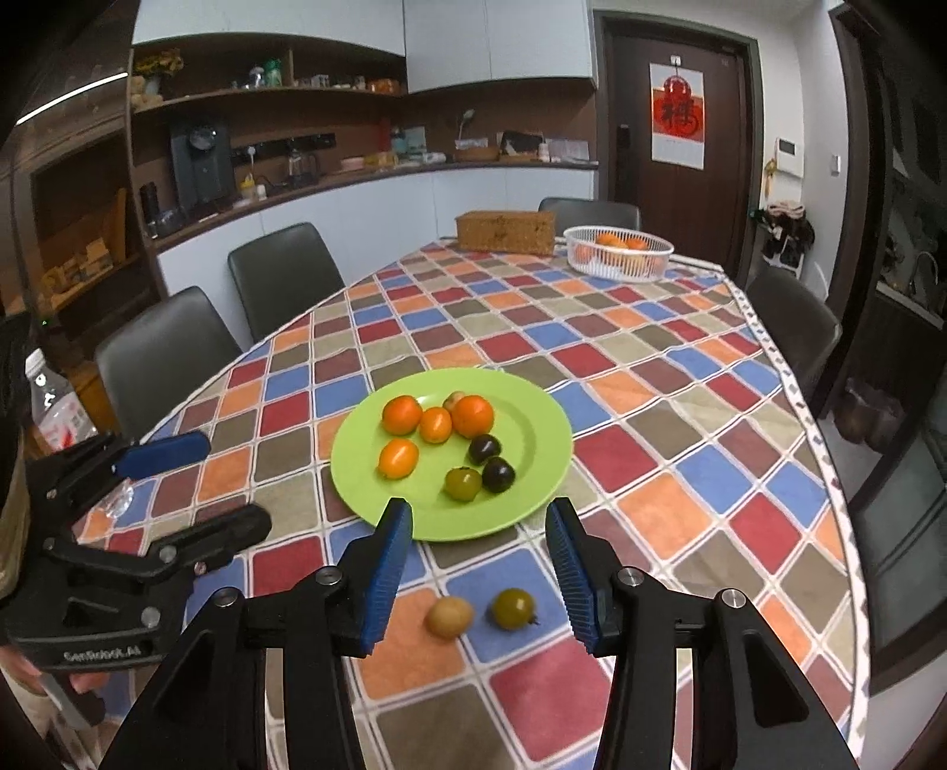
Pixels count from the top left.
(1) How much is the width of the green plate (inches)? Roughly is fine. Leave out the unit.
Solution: 8
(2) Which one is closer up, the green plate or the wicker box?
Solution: green plate
